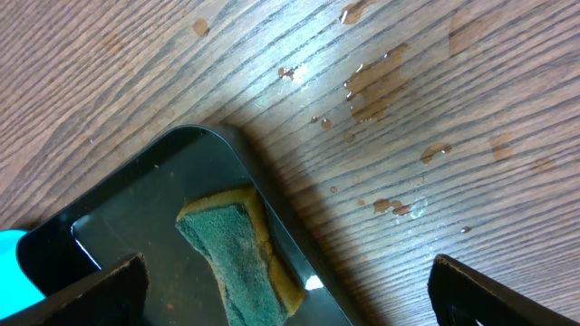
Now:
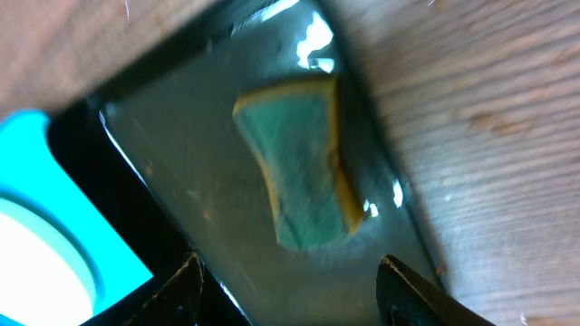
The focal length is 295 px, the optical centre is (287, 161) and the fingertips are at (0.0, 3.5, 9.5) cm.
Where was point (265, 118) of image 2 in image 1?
[202, 223]
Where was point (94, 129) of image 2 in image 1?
[64, 238]
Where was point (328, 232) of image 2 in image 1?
[268, 315]
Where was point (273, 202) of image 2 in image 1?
[221, 292]
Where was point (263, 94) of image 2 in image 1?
[199, 203]
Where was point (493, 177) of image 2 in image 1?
[407, 249]
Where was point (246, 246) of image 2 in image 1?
out of view
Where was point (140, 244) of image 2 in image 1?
out of view
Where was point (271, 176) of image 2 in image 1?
[216, 269]
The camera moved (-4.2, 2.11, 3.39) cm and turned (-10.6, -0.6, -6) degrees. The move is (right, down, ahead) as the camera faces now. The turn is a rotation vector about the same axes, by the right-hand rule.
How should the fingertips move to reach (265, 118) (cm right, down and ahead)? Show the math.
Same point in image 1: (202, 223)
Lens distortion: small
With the camera's turn undone = (202, 223) rotated by (10.6, 0.6, 6) degrees = (204, 159)
Shift in x = 204 - 265 = -61 px
Pixels from centre = 204 - 287 = -83 px
Depth = (focal length * move right - pixels from centre * move ahead) / shift = (295 * (-4.2) - (-83) * 3.39) / (-61) = (-1239 - (-281.37)) / (-61) = -957.63 / (-61) = 15.7 cm
Right of the camera = (x - centre x) * depth / focal length = (265 - 287) * 15.7 / 295 = -1.2 cm
Down from the camera = (y - centre y) * depth / focal length = (118 - 161) * 15.7 / 295 = -2.3 cm
From the fingertips = (right, down, depth) - fingertips = (-1.2, -2.3, 15.7) - (0.0, 3.5, 9.5) = (-1.2, -5.8, 6.2) cm
Between the fingers? no
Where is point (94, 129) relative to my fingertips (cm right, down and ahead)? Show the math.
Same point in image 1: (64, 238)
Lens distortion: small
With the camera's turn undone = (64, 238) rotated by (10.6, 0.6, 6) degrees = (70, 159)
Shift in y = 159 - 129 = 30 px
Pixels from centre = 159 - 161 = -2 px
Depth = (focal length * move down - pixels from centre * move ahead) / shift = (295 * 2.11 - (-2) * 3.39) / 30 = (622.45 - (-6.78)) / 30 = 629.23 / 30 = 21.0 cm
Right of the camera: about -13.9 cm
Down from the camera: about -2.4 cm
From the fingertips = (right, down, depth) - fingertips = (-13.9, -2.4, 21.0) - (0.0, 3.5, 9.5) = (-13.9, -5.9, 11.5) cm
Between the fingers? no
